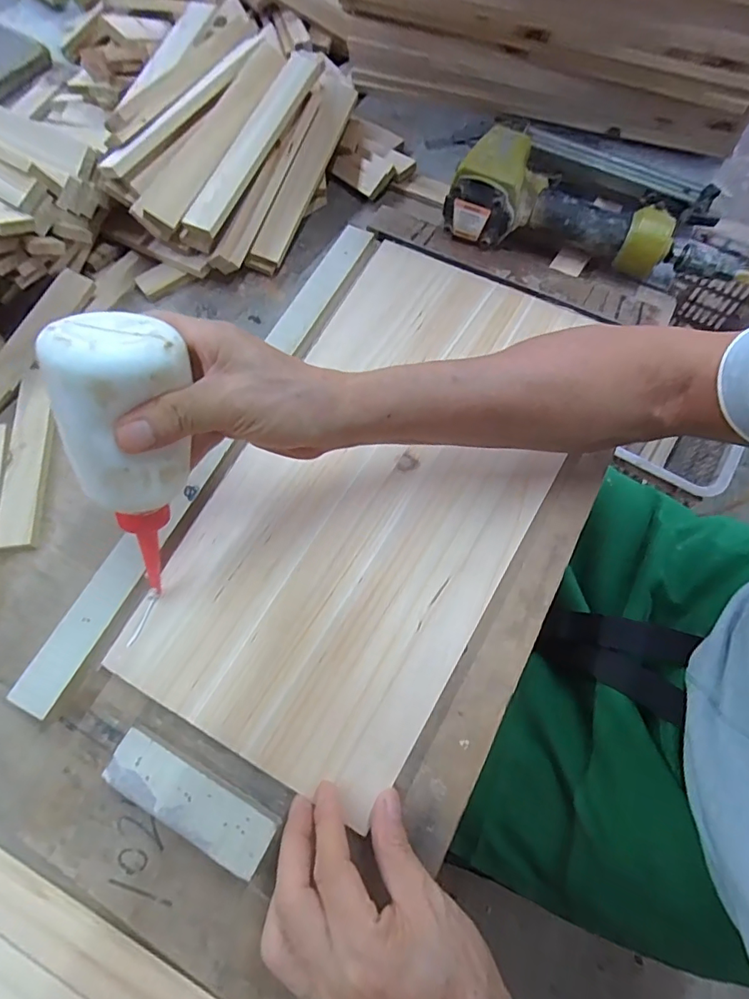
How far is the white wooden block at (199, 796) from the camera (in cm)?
28.9
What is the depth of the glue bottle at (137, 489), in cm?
27.6
